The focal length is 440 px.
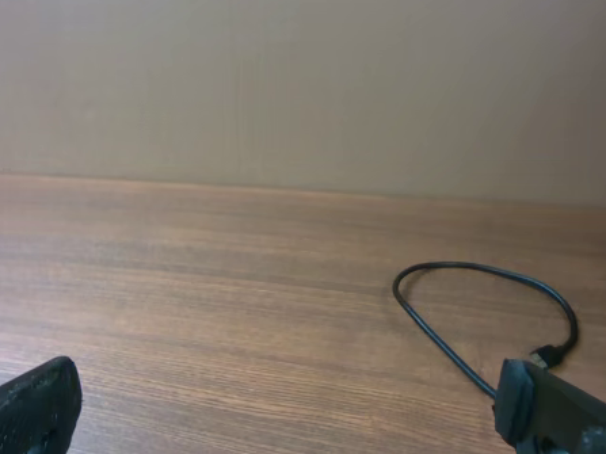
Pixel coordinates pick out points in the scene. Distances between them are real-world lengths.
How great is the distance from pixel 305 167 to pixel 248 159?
0.084 meters

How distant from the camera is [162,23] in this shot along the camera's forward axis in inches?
22.40

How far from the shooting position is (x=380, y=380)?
32.6cm

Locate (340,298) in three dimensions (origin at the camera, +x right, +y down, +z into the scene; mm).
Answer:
(35, 67, 411)

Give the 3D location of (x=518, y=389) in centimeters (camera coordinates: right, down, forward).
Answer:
(4.4, 3.3, 9.1)

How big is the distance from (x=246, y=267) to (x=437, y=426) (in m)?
0.242

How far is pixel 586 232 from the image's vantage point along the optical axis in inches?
20.14

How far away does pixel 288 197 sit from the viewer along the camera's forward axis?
24.28 inches

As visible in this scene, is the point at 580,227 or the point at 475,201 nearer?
the point at 580,227

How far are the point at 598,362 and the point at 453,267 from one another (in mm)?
150

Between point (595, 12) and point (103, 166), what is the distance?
26.95 inches

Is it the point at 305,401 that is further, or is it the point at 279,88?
the point at 279,88

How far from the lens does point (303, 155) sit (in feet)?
2.035

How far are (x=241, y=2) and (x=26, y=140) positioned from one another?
1.390 feet

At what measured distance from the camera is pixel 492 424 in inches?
11.47

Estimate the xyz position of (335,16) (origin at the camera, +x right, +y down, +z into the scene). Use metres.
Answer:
(0.040, -0.256, 0.529)

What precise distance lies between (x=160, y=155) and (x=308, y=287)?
14.24 inches

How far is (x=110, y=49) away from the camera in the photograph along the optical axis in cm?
59.8

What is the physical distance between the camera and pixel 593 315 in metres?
0.384

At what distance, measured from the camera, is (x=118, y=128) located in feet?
2.138

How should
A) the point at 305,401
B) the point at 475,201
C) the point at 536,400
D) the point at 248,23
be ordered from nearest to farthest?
the point at 536,400, the point at 305,401, the point at 248,23, the point at 475,201

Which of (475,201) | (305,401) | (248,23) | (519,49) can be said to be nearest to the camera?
(305,401)

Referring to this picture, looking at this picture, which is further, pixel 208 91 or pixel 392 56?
pixel 208 91
